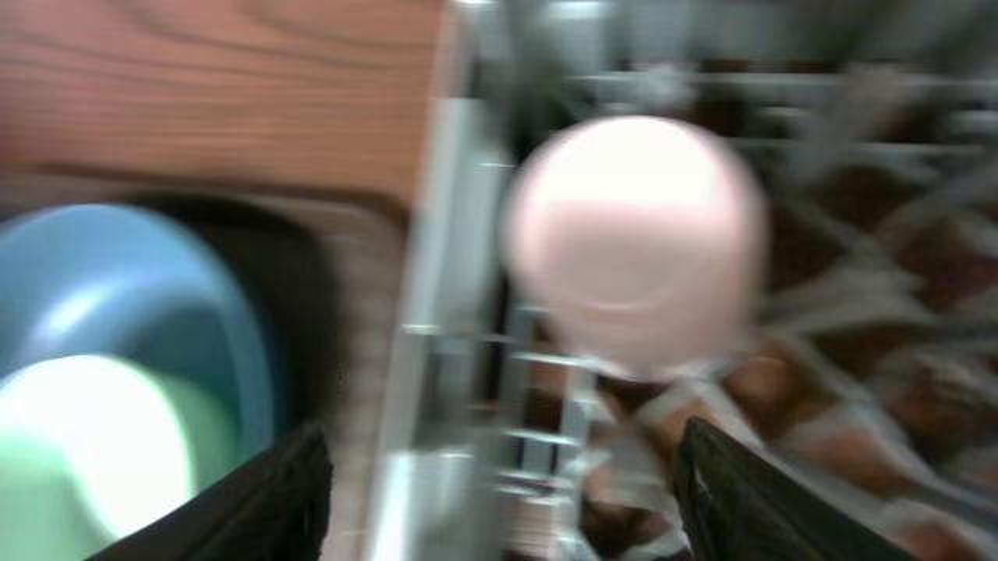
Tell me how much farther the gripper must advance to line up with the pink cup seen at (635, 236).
3.9 centimetres.

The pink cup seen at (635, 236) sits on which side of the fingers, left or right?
I'm going with right.

